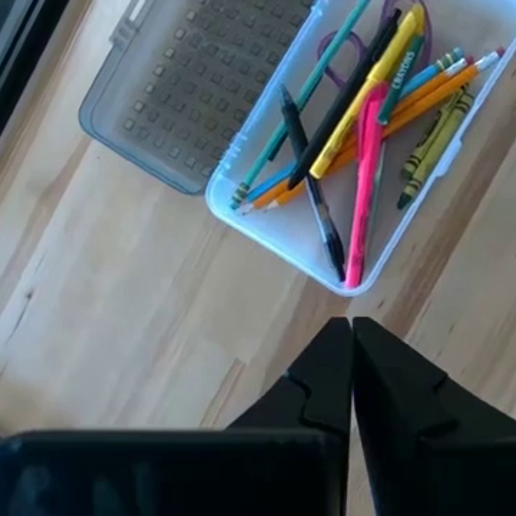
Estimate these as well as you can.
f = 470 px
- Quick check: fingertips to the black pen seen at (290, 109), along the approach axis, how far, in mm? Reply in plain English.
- The along-axis distance from the fingertips to the black pen seen at (290, 109) works out to 245 millimetres.
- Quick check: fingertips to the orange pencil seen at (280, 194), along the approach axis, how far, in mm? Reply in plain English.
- The along-axis distance from the fingertips to the orange pencil seen at (280, 194) works out to 234 millimetres.
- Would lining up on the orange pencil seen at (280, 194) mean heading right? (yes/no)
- no
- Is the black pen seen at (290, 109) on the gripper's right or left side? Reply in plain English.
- The black pen seen at (290, 109) is positioned to the gripper's left.
